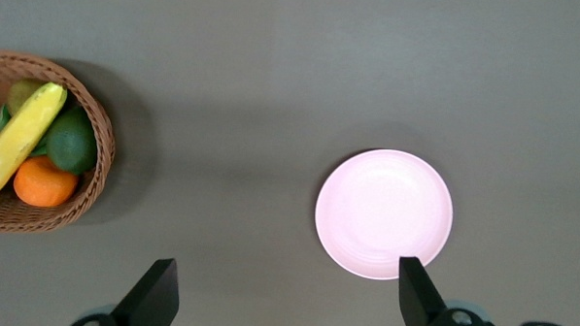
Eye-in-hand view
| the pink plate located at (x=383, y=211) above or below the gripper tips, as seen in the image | Above |
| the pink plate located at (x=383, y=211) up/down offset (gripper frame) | Down: 0.110 m |
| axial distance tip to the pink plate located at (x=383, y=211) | 0.385 m |
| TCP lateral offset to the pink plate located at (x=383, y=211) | Right: 0.118 m |
